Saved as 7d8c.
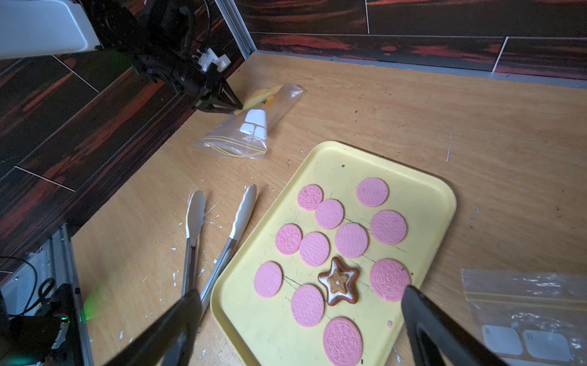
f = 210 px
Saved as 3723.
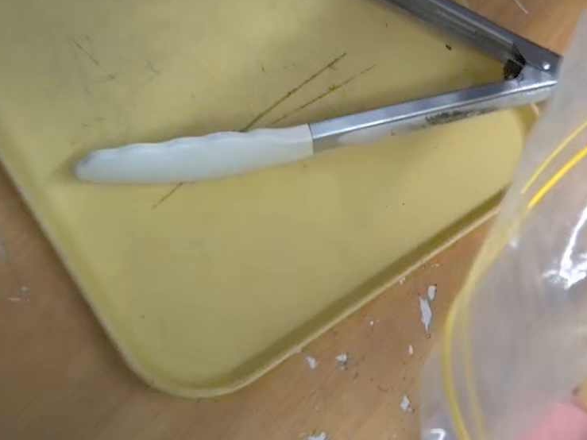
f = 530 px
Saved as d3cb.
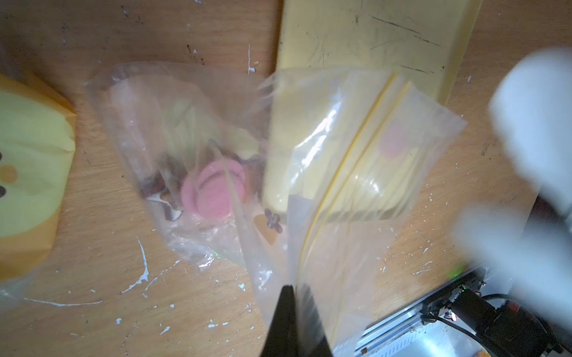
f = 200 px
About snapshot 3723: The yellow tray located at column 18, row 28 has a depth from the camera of 0.29 metres.
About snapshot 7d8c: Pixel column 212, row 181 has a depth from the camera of 0.44 metres.
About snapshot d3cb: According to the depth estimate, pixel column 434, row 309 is 0.44 metres from the camera.
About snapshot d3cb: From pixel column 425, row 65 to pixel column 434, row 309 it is 0.47 metres.
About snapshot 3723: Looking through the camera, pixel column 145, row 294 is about 0.25 metres away.
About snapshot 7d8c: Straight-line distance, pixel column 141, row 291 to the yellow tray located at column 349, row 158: 0.42 metres.
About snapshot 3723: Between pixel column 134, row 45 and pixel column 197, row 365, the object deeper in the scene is pixel column 134, row 45.
